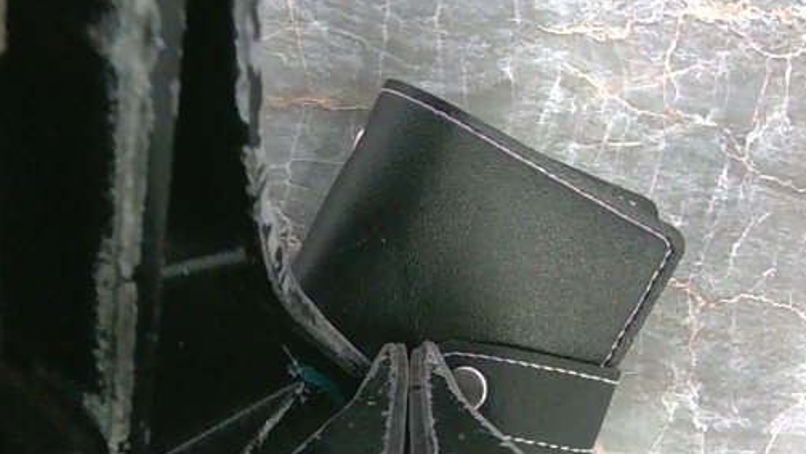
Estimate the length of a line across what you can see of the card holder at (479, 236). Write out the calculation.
True size ≈ 7.8 cm
Edges: (323, 201), (628, 348)
Apparent size = √((628 − 323)² + (348 − 201)²) = 339 px
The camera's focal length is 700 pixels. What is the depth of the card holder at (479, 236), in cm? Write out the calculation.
Distance = focal length × true size / apparent size = 700 × 7.8 / 339 = 16.1 cm
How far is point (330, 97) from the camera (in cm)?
17.0
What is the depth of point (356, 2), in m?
0.171
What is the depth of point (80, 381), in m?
0.061
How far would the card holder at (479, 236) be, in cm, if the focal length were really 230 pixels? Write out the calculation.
Distance = focal length × true size / apparent size = 230 × 7.8 / 339 = 5.3 cm
